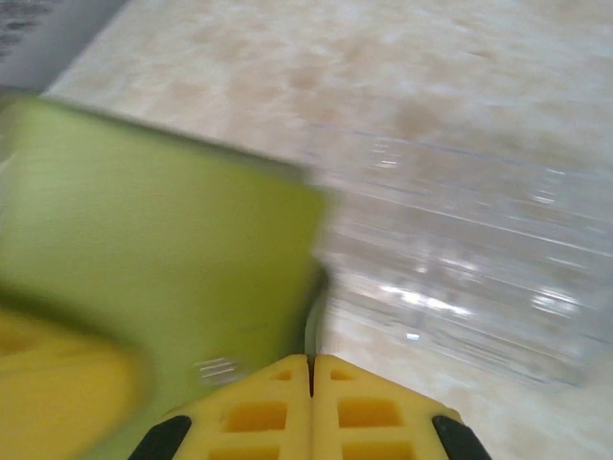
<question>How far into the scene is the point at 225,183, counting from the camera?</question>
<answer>About 0.08 m from the camera.</answer>
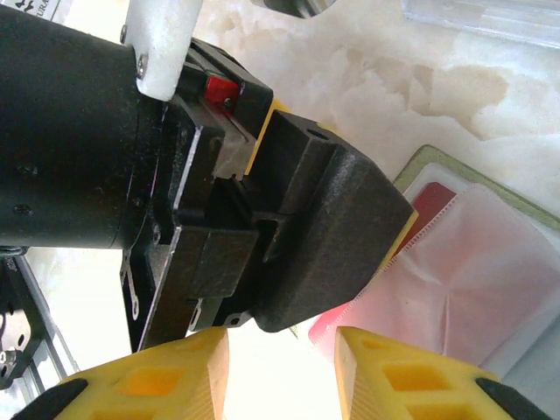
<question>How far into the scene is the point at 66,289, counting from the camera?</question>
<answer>About 0.27 m from the camera.</answer>
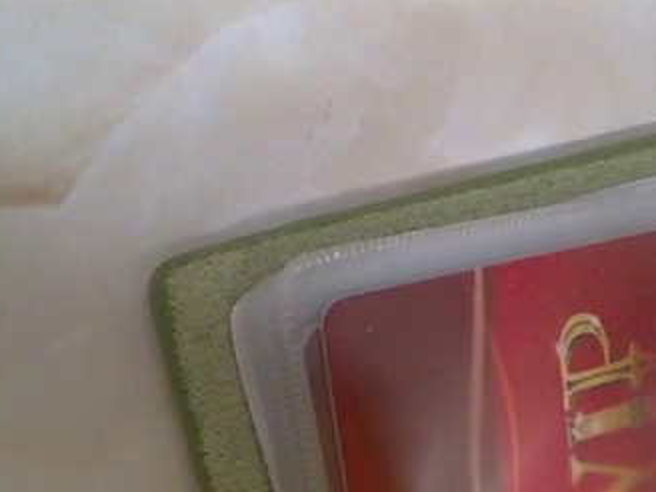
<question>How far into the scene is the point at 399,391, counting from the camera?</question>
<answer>About 0.09 m from the camera.</answer>
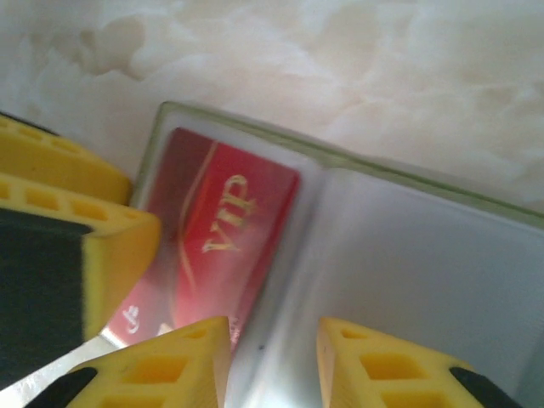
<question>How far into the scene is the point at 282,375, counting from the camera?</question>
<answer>About 0.11 m from the camera.</answer>
